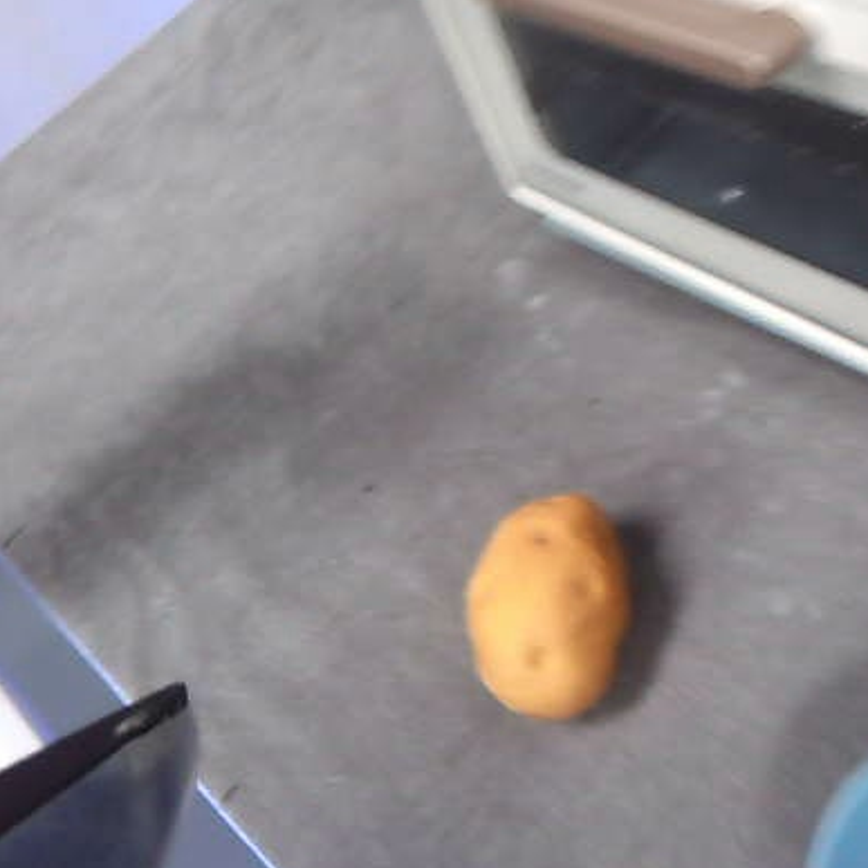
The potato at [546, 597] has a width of 65 mm.
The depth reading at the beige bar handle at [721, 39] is 308 mm.
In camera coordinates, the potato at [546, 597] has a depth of 387 mm.
